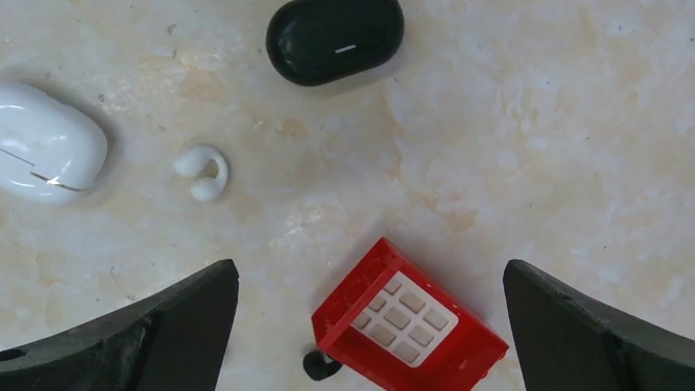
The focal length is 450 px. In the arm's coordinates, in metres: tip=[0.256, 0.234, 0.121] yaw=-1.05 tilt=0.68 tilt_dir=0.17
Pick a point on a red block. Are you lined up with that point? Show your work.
Red block: at (410, 331)
Going straight down, the gripper lands at: (322, 200)
Gap right in the image ≈ 0.054 m
Gap up in the image ≈ -0.086 m
Image right, in the arm's axes = (cos(yaw), sin(yaw)) = (cos(-1.05), sin(-1.05)) = (0.498, -0.867)
Image up, in the arm's axes = (-sin(yaw), cos(yaw)) = (0.867, 0.498)
Move = gap right × image right + gap up × image up = 0.054 × (0.498, -0.867) + (-0.086) × (0.867, 0.498) = (-0.048, -0.090) m
Goal = tip + move = (0.256, 0.234) + (-0.048, -0.090) = (0.208, 0.144) m
Distance to move = √((-0.048)² + (-0.090)²) = 0.102 m
Lined up (within 0.02 m)? 0.102 ≥ 0.02, so no
